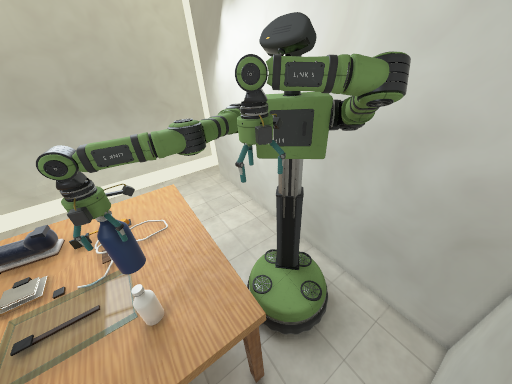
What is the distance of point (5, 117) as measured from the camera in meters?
2.385

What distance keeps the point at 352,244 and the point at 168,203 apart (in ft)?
4.584

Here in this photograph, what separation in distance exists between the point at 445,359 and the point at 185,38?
4.474 metres

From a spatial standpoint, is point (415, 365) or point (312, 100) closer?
point (312, 100)

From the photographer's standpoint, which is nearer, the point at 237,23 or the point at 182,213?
the point at 182,213

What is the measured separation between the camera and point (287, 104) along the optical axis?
2.219 feet

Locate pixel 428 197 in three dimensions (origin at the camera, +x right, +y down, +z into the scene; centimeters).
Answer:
(85.7, 2.7, 96.8)

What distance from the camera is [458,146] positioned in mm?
816

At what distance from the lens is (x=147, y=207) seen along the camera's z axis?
1369mm

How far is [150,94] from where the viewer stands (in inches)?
122.76

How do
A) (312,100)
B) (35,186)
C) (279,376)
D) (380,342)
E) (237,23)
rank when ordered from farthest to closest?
(35,186), (237,23), (380,342), (279,376), (312,100)

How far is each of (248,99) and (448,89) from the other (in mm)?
904

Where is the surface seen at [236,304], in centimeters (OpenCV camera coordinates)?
(-7.6, 43.9, 76.1)

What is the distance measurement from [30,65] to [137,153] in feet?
11.075

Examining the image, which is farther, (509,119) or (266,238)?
(266,238)

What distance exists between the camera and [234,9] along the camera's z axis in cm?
163.7

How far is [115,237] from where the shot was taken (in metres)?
0.529

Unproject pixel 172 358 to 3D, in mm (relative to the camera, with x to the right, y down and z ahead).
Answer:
(-270, 537, 629)

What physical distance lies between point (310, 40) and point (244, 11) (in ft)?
4.675

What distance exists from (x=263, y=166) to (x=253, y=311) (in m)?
1.574

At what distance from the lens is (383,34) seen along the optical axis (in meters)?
0.889

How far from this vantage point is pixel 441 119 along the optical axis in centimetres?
83.0

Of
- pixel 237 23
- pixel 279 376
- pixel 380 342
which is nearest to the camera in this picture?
pixel 279 376
